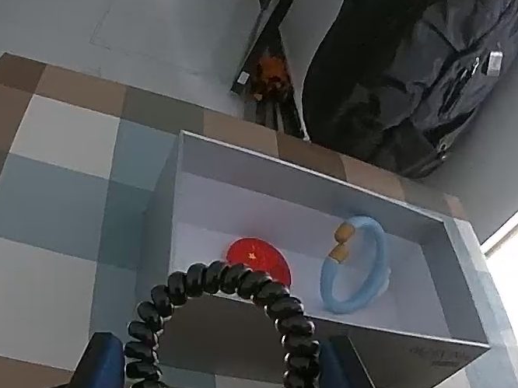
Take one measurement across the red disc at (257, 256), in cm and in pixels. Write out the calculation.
Actual size ~ 3.8 cm
Opposite edges: (231, 245), (289, 270)
Apparent size = sqrt((289 - 231)**2 + (270 - 245)**2) = 63 px
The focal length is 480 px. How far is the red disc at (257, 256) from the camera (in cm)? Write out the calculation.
Distance = focal length * actual size / apparent size = 480 * 3.8 / 63 = 29.0 cm
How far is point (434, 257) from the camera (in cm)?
28.6
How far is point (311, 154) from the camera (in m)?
0.390
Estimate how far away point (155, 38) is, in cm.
127.6
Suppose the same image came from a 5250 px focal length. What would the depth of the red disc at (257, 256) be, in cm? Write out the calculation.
Distance = focal length * actual size / apparent size = 5250 * 3.8 / 63 = 316.7 cm
